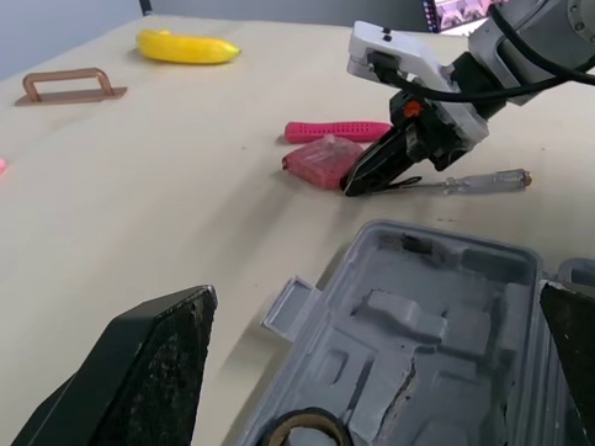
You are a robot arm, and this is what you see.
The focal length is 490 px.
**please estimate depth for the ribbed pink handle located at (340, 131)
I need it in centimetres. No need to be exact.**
About 46 centimetres.

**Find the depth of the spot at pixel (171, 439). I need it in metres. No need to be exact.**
About 0.08 metres.

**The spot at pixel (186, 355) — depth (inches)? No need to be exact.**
About 3 inches.

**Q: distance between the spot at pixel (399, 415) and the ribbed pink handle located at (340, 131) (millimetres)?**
About 298 millimetres.

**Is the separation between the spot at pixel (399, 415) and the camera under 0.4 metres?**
Yes.

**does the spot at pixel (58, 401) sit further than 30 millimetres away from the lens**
Yes.

